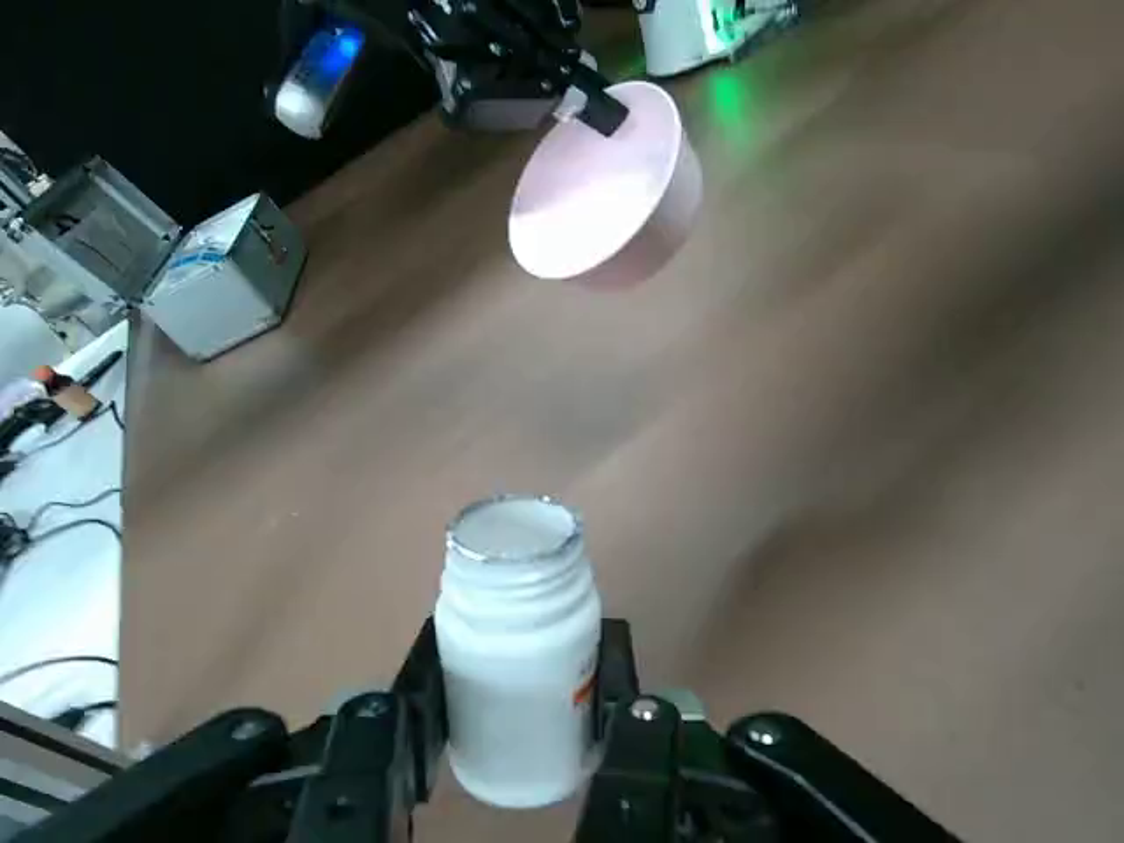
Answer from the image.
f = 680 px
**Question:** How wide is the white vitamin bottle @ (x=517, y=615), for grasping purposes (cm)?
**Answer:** 3.0

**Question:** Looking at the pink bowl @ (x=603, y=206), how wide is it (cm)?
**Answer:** 10.5

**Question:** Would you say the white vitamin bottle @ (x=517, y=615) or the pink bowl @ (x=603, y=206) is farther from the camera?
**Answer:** pink bowl

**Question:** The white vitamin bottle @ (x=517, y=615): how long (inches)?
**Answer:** 2.4

